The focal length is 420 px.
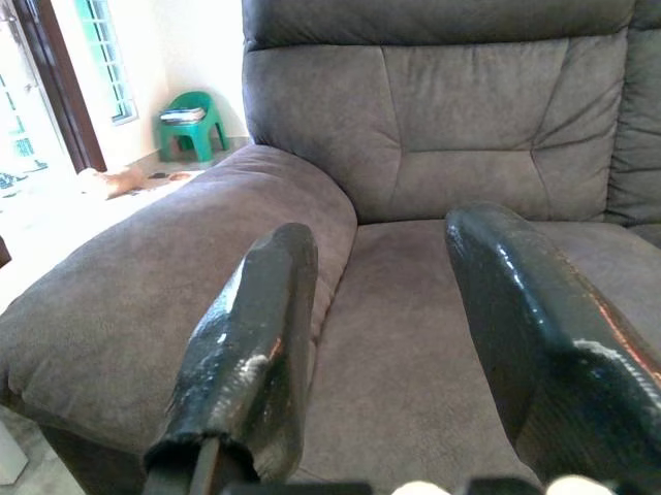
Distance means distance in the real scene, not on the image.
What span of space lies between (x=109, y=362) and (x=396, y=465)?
0.248m

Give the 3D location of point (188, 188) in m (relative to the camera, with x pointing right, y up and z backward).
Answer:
(-0.190, 0.072, -0.569)

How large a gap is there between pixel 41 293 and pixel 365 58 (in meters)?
0.608

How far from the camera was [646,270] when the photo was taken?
0.539 meters

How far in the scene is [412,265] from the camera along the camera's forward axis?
1.896 feet

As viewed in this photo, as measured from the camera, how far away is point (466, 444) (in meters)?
0.357

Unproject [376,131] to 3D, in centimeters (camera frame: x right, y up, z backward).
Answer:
(8.5, 19.1, -72.5)

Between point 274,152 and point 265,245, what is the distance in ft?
2.294

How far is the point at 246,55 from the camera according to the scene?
806mm

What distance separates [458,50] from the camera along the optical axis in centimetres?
71.4

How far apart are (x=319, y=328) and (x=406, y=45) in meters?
0.532

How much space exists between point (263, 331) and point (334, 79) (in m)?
0.733

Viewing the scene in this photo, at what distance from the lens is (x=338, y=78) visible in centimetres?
72.8

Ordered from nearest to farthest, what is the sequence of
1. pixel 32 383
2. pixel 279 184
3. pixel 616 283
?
pixel 32 383 < pixel 616 283 < pixel 279 184

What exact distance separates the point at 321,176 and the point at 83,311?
18.59 inches

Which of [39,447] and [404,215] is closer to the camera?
[404,215]

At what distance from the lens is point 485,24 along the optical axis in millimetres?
696

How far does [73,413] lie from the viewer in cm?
30.8

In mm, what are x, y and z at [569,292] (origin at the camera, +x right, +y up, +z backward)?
(36, -8, -61)

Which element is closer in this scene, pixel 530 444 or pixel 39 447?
pixel 530 444

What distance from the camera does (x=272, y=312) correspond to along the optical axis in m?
0.061

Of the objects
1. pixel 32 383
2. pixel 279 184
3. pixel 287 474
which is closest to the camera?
pixel 287 474

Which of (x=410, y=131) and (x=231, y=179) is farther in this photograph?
(x=410, y=131)
